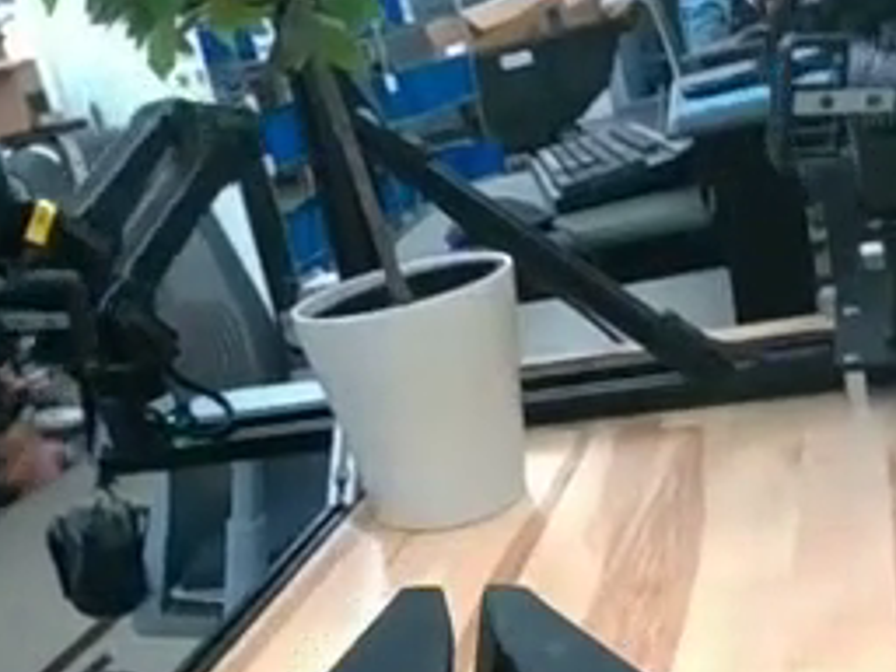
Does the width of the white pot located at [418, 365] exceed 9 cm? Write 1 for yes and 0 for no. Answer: 1
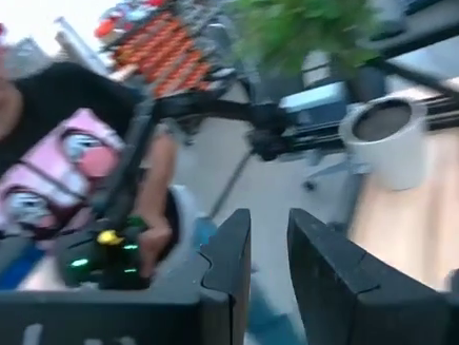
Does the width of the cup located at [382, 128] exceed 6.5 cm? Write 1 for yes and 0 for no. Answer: 1
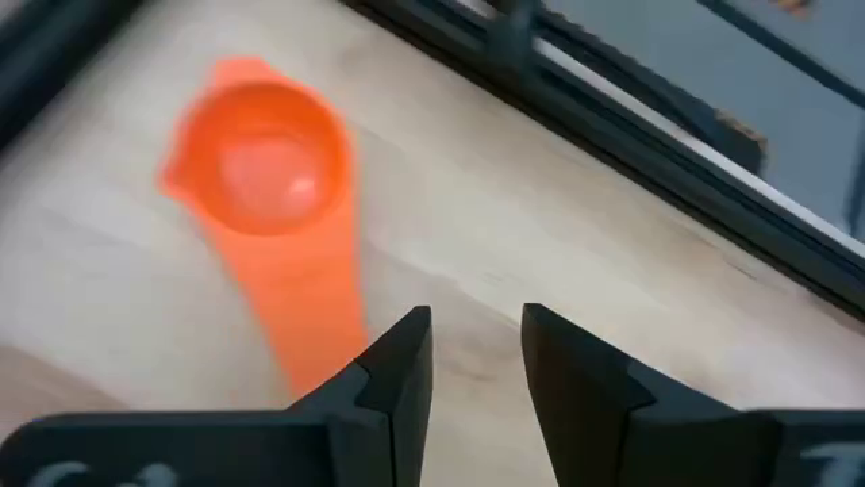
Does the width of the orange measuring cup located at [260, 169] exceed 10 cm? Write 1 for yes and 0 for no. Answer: 0
